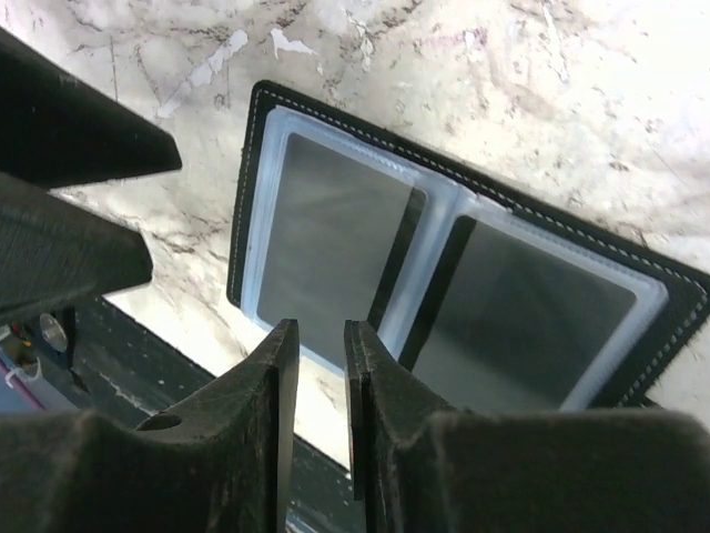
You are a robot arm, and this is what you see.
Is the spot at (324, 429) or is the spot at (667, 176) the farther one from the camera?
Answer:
Looks like the spot at (324, 429).
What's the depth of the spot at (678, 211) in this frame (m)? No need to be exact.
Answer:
The depth is 0.13 metres.
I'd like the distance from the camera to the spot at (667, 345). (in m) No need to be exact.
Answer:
0.13 metres from the camera.
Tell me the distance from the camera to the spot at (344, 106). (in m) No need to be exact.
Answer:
Roughly 0.16 metres.
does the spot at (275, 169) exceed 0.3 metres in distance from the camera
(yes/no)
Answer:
no
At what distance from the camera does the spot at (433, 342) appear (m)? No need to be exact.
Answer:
About 0.17 metres.
